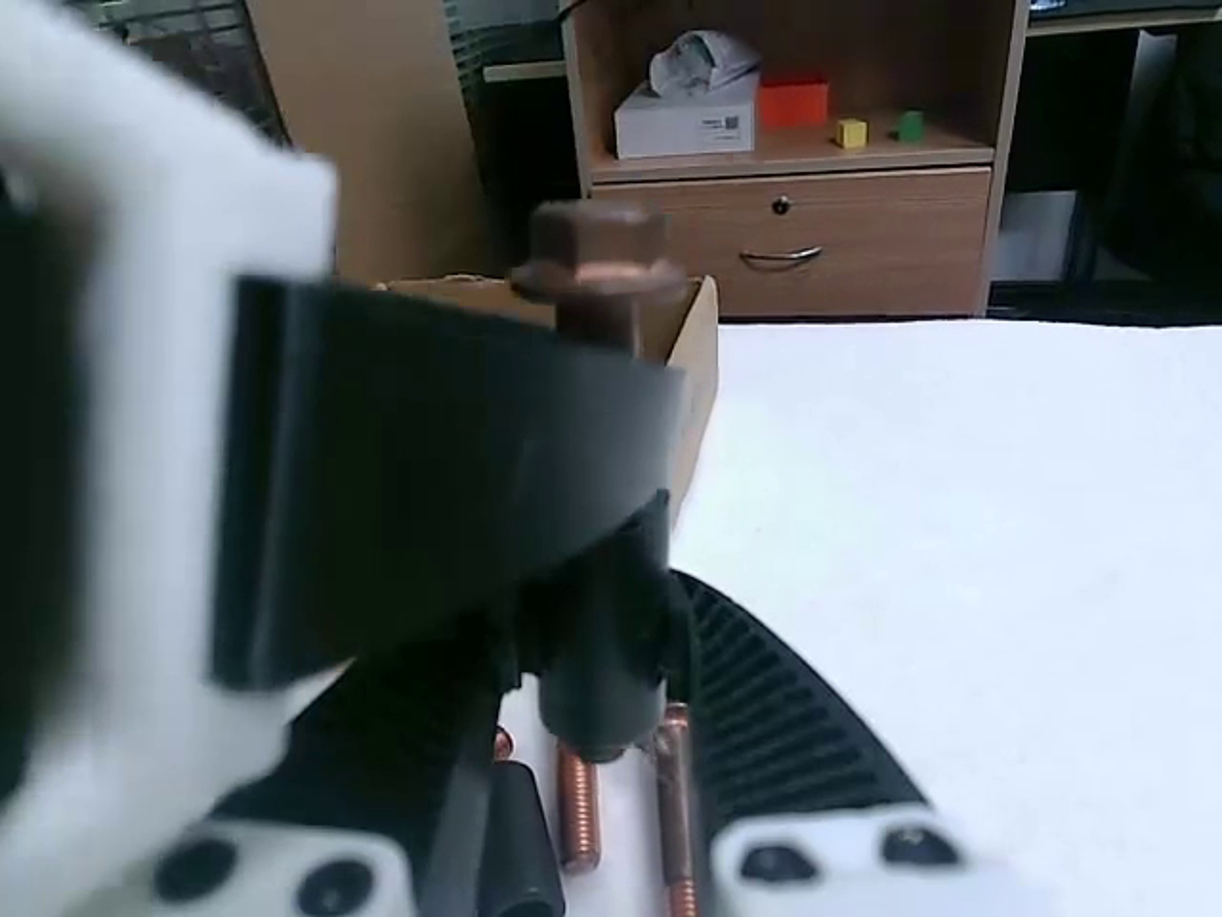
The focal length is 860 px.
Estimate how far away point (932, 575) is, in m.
0.27
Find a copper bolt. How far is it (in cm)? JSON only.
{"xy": [583, 830], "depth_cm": 19.7}
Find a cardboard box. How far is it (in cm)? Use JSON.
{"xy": [690, 344], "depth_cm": 30.7}
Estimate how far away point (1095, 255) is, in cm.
173.7
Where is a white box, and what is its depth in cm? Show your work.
Location: (715, 123)
Opposite edges: (615, 119), (754, 112)
Apparent span = sqrt((754 - 615)**2 + (119 - 112)**2) = 139 px
Real span ~ 18.2 cm
Depth = focal length * real span / apparent span = 860 * 18.2 / 139 = 112.6 cm
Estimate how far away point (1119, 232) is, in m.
1.68
